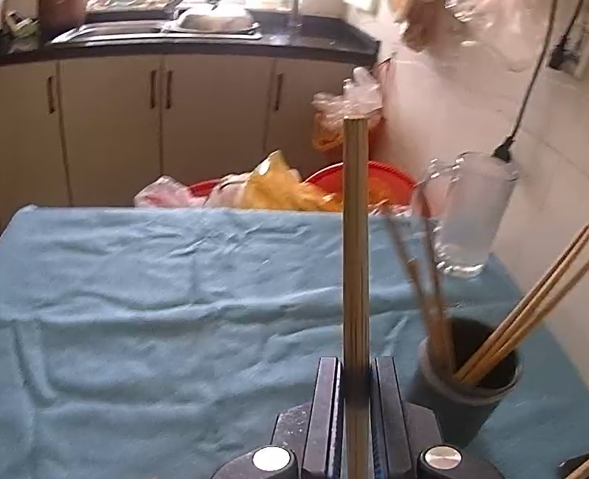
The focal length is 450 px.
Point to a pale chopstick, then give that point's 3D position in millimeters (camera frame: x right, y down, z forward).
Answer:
(354,235), at (15, -1, 114)

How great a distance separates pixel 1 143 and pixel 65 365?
1.401 metres

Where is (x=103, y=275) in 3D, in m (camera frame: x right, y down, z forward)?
(-0.225, 0.039, 0.488)

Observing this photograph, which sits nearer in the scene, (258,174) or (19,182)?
(258,174)

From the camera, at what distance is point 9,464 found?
0.921ft

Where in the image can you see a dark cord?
(529, 89)

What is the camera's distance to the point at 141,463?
1.019 ft

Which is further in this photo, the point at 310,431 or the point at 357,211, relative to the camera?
the point at 357,211

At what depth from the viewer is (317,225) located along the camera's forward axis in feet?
2.057

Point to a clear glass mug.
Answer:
(469,214)

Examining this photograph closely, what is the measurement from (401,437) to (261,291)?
16.66 inches

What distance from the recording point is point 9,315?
412 mm

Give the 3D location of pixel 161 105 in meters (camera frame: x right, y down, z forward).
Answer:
(-0.457, -0.447, 1.417)

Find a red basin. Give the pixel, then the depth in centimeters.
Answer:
[382,177], 102.0 centimeters

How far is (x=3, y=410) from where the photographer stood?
0.320 meters

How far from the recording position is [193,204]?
37.54 inches

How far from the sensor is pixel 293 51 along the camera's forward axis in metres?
1.378

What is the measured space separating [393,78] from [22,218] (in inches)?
43.15

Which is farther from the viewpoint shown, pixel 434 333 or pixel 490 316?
pixel 490 316

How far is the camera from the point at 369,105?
4.136ft

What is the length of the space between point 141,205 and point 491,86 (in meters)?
0.765

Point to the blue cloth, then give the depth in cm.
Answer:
(128, 323), 43.3 cm

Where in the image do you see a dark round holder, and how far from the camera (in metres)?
(467,395), 0.293 metres
